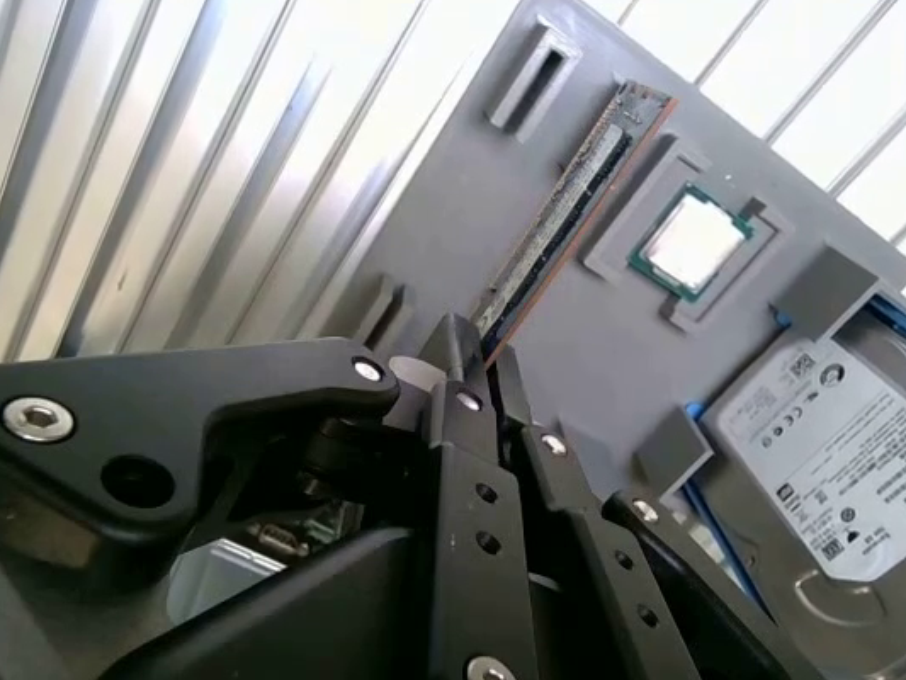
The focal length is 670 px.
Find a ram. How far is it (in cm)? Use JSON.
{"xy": [577, 203], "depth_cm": 13.9}
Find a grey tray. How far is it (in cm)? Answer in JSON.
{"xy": [459, 181], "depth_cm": 26.5}
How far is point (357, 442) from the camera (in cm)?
11.0
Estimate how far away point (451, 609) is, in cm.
6.8
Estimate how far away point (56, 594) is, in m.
0.063
